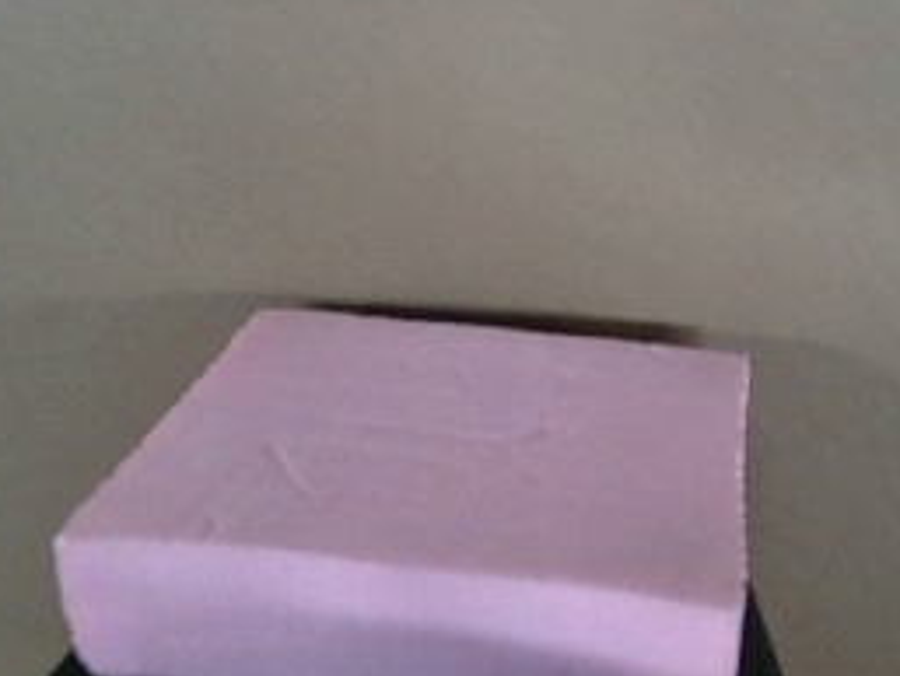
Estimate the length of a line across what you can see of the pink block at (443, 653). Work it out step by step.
True size ≈ 5.9 cm
Opposite edges: (78, 653), (737, 653)
Size in pixels = 737 - 78 = 659 px
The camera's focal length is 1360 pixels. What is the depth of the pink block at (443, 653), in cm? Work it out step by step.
Depth = focal length · true size / size in pixels = 1360 · 5.9 / 659 = 12.2 cm
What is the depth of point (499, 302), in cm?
18.1
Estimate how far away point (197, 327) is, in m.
0.18
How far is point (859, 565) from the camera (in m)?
0.19
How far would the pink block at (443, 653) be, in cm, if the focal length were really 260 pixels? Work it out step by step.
Depth = focal length · true size / size in pixels = 260 · 5.9 / 659 = 2.3 cm
